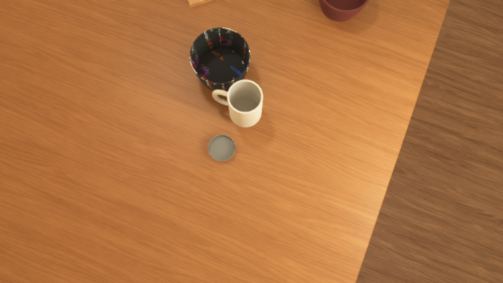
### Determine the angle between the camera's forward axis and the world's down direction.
13°

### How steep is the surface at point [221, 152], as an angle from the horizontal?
0°

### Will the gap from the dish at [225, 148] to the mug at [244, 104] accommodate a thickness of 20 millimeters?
yes

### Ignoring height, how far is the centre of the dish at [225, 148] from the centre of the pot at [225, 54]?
179 millimeters

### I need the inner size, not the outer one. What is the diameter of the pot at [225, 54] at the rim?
121 millimeters

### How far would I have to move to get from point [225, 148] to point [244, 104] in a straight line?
108 millimeters

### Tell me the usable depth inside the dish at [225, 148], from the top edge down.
8 millimeters

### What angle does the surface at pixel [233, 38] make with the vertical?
6°

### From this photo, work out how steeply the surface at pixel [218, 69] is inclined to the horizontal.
0°

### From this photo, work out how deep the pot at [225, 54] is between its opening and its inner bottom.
79 millimeters

